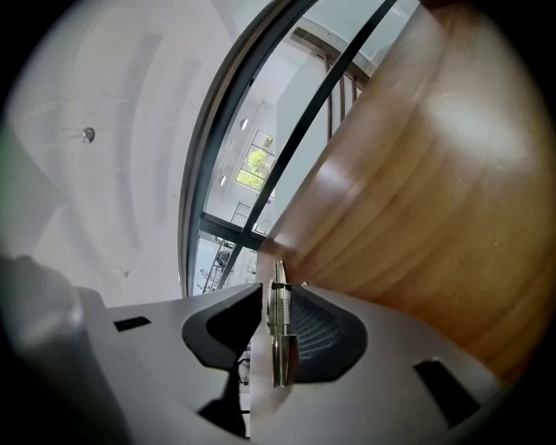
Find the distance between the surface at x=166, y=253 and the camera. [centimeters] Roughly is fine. 382 cm
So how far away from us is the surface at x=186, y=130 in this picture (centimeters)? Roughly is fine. 322 cm
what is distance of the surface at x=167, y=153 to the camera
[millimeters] 2996 mm
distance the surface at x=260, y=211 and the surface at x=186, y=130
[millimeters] 4936 mm
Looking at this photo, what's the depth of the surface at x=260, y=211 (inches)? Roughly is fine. 17 in
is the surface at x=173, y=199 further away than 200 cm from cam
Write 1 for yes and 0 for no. 1
